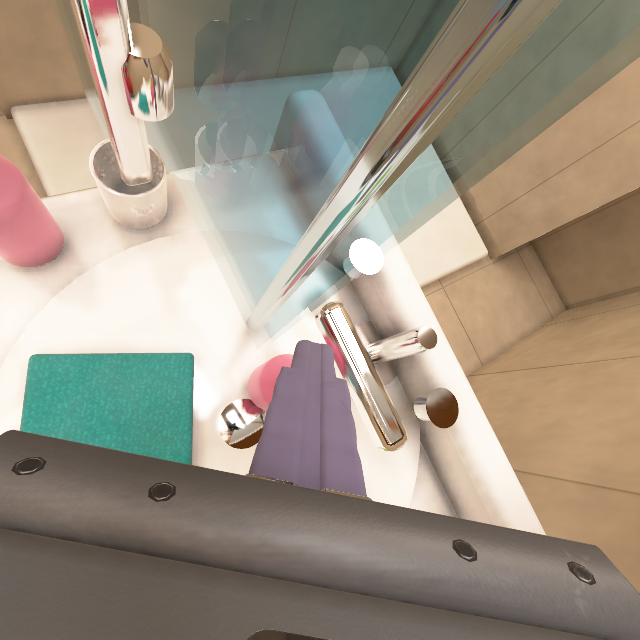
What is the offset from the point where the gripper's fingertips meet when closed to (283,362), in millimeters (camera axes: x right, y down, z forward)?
(-28, 15, 115)

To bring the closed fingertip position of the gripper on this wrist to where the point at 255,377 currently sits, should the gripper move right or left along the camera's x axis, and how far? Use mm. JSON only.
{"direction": "left", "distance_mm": 62}

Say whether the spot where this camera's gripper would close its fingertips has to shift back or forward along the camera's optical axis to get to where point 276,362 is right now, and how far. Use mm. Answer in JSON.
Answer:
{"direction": "forward", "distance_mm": 123}

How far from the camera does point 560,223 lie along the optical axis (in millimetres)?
1512

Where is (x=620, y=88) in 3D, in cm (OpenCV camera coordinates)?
(102.4, -78.9, 119.5)

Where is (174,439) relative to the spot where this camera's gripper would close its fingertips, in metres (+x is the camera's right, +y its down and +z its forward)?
(-0.144, 0.098, 0.153)

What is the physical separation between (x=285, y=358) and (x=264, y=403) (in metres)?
0.06

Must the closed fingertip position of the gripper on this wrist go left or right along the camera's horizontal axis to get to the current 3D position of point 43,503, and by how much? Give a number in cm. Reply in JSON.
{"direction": "left", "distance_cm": 4.0}

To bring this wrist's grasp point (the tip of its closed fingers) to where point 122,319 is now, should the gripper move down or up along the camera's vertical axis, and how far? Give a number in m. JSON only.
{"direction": "up", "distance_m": 0.025}

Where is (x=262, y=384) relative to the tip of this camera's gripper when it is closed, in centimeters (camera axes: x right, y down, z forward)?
(-4.9, 3.7, 12.4)

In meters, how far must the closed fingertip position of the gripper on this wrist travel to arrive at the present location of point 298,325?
0.24

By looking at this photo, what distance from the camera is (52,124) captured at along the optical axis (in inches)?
47.45

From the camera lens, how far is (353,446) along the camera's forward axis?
11.2 centimetres

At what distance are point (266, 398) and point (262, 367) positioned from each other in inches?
1.27

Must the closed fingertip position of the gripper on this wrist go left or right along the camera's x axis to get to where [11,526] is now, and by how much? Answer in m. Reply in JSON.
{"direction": "left", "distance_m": 0.042}

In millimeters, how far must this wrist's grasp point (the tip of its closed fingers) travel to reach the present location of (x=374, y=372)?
128

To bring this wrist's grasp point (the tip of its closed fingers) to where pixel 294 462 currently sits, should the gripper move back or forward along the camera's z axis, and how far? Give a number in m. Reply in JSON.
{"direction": "back", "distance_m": 0.110}

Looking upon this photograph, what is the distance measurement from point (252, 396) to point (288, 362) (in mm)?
94

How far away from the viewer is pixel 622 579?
0.229 ft

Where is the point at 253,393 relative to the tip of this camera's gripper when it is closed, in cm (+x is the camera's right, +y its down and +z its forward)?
(-6.6, 5.4, 16.6)
